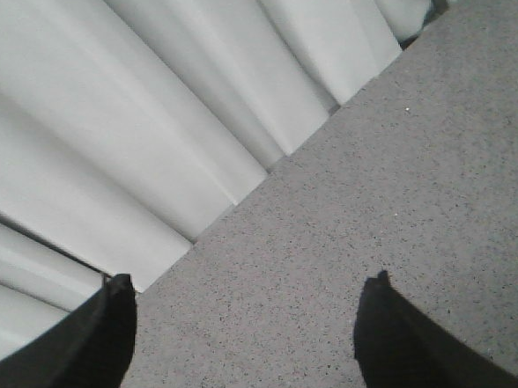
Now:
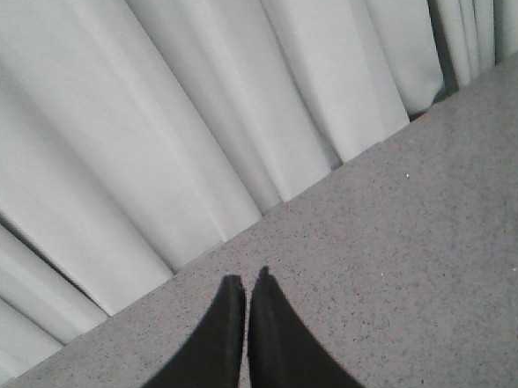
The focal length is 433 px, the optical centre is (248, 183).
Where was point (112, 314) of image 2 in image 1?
[142, 291]
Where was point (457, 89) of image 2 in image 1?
[447, 6]
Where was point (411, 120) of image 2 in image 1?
[404, 49]
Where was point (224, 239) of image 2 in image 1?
[234, 203]
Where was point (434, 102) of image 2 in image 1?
[425, 24]
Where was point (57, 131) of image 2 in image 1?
[49, 129]
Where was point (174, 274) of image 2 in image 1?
[193, 244]
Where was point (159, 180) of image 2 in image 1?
[161, 158]
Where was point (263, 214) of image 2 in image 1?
[269, 171]
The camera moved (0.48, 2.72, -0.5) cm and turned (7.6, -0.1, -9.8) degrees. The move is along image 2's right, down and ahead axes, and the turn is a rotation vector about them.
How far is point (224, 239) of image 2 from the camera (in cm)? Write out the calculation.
In image 1: (234, 203)
Lens distortion: small
With the camera's turn undone = (234, 203) rotated by (-7.6, 0.1, 9.8) degrees = (226, 258)
Parallax in y = 258 - 239 = 19 px
Pixels from centre = 258 - 183 = 75 px
Depth = (focal length × move down - pixels from centre × move ahead) / parallax = (433 × 2.72 - 75 × (-0.5)) / 19 = (1177.76 - (-37.5)) / 19 = 1215.26 / 19 = 64.0 cm
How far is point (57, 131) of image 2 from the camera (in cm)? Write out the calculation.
In image 1: (49, 129)
Lens distortion: small
With the camera's turn undone = (49, 129) rotated by (-7.6, 0.1, 9.8) degrees = (59, 154)
Parallax in y = 154 - 131 = 23 px
Pixels from centre = 154 - 183 = -29 px
Depth = (focal length × move down - pixels from centre × move ahead) / parallax = (433 × 2.72 - (-29) × (-0.5)) / 23 = (1177.76 - 14.5) / 23 = 1163.26 / 23 = 50.6 cm
